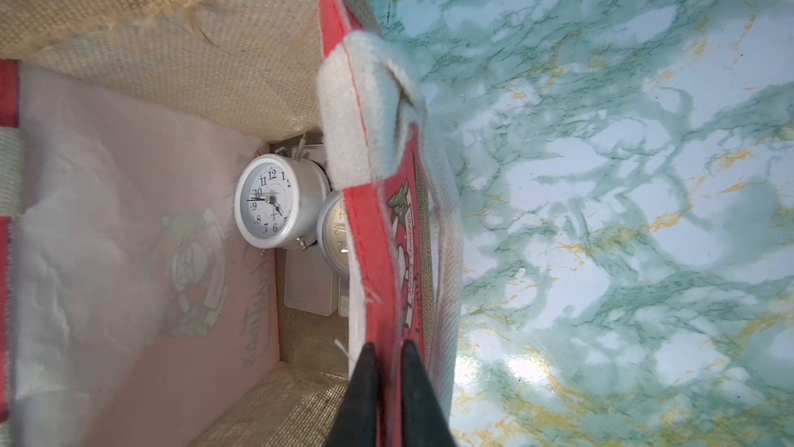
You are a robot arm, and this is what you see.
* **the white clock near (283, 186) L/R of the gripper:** left
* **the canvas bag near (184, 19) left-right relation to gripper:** left
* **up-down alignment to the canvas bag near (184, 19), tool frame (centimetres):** up by 9.0
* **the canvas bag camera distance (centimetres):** 12.1
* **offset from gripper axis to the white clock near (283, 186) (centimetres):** left by 8.2, down by 2.6
